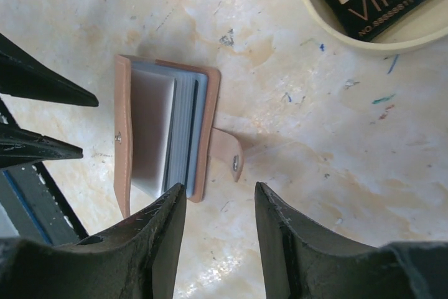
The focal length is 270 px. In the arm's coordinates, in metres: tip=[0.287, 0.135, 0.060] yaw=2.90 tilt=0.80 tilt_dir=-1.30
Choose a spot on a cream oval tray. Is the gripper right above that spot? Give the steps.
Cream oval tray: at (440, 15)
Spot straight below the gripper: (251, 168)
Error right in the picture: about 0.097 m
Error up in the picture: about 0.089 m
Picture right, in the arm's axes = (cos(yaw), sin(yaw)) = (cos(2.90), sin(2.90)) = (-0.971, 0.239)
Picture up, in the arm's axes = (-sin(yaw), cos(yaw)) = (-0.239, -0.971)
Move = error right * picture right + error up * picture up = 0.097 * (-0.971, 0.239) + 0.089 * (-0.239, -0.971) = (-0.115, -0.063) m
Goal = tip + move = (0.287, 0.135) + (-0.115, -0.063) = (0.172, 0.072) m
Distance to move = sqrt((-0.115)^2 + (-0.063)^2) = 0.131 m
Lined up (within 0.02 m)? 0.131 >= 0.02, so no
